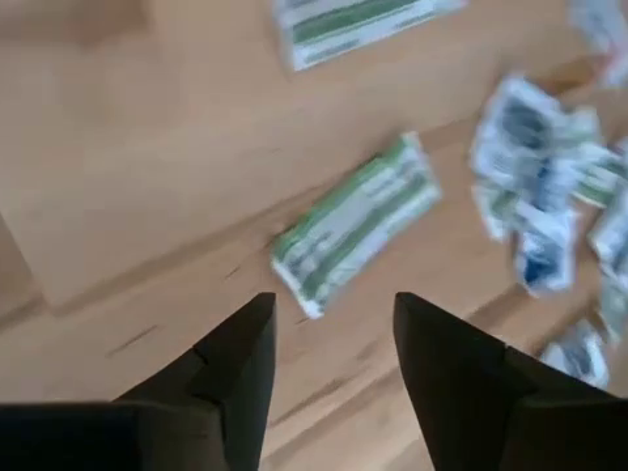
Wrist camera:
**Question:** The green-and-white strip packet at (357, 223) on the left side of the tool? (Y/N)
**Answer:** N.

